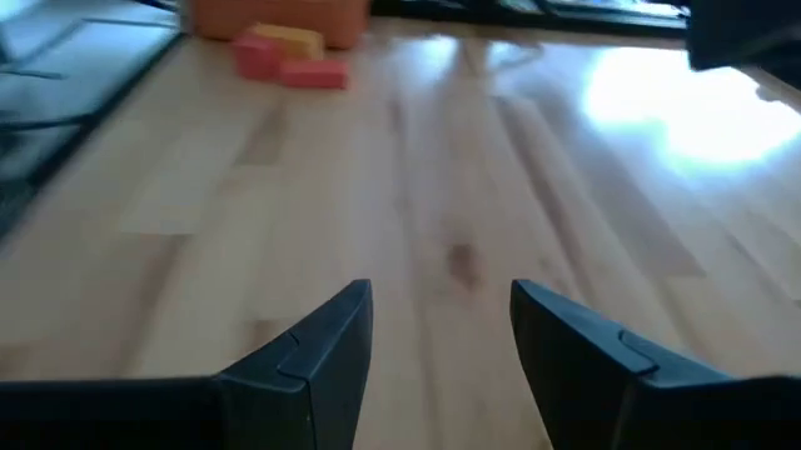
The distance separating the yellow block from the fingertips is 35.5 cm.
